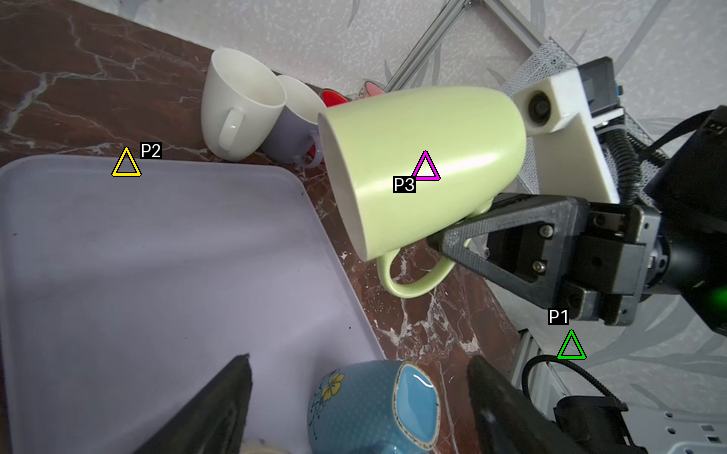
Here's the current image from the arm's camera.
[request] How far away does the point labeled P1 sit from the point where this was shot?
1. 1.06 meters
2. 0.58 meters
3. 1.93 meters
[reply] 2
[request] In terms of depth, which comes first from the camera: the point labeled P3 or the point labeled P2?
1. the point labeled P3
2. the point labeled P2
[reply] 1
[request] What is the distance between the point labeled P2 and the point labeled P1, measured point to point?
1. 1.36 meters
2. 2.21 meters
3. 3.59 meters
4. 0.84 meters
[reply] 4
